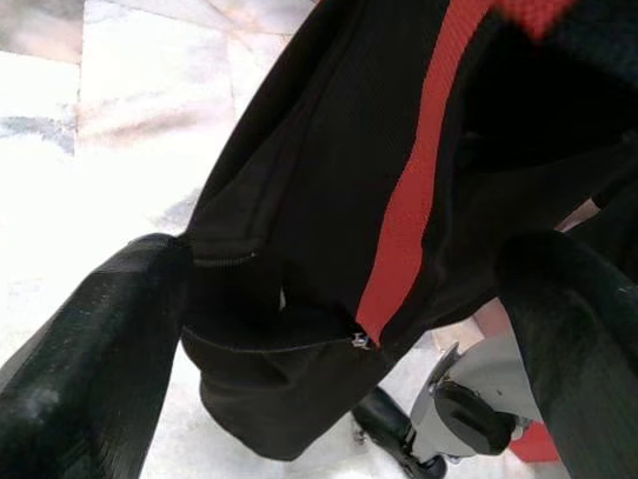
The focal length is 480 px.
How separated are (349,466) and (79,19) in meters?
1.07

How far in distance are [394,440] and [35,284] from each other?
0.62 m

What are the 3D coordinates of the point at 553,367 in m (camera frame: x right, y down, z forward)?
(0.038, 0.021, 0.078)

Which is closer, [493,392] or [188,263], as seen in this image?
[188,263]

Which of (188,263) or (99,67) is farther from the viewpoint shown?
(99,67)

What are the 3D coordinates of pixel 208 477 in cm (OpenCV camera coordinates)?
(-16.0, 34.5, 69.3)

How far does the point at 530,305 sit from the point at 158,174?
903mm

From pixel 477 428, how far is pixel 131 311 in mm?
452

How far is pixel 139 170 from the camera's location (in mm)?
903

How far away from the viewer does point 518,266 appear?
0.304ft

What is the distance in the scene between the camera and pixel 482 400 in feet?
1.47

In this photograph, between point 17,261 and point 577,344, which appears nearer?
point 577,344

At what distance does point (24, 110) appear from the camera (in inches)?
35.57

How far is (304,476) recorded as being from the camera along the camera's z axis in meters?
0.73

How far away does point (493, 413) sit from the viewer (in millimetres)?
443

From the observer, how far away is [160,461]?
0.69m

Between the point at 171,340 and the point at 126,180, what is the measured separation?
0.88m

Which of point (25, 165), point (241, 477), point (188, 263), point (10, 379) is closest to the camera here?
point (10, 379)

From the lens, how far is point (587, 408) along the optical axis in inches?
2.71

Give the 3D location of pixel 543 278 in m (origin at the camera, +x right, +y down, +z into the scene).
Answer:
(0.039, 0.007, 0.084)

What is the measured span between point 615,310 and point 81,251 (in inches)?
33.97

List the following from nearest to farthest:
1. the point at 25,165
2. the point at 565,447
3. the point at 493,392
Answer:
the point at 565,447
the point at 493,392
the point at 25,165

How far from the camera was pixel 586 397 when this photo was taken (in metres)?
0.07
